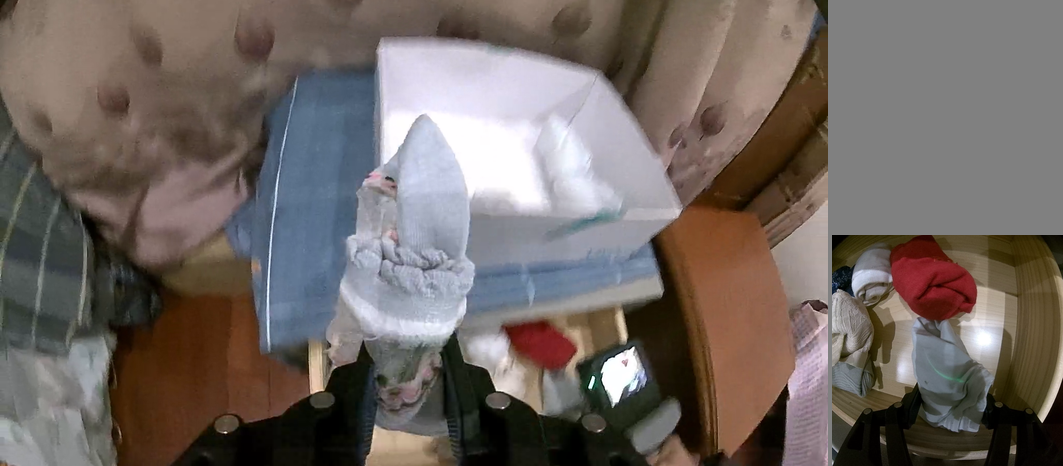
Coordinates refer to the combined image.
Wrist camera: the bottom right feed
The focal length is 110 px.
What is the distance between the spot at pixel (x=928, y=392) and the spot at pixel (x=870, y=418), measured point to point? In metres, please. Roughly is fine. -> Looks like 0.06 meters.
From this vantage point, how far off is the spot at pixel (x=928, y=392)? In metres, please. Roughly is fine. -> The camera is 0.09 meters from the spot at pixel (x=928, y=392).
Now find how far the spot at pixel (x=926, y=345) is from the spot at pixel (x=966, y=411). In metres, please. Roughly is fine. -> Around 0.07 meters, point to point.
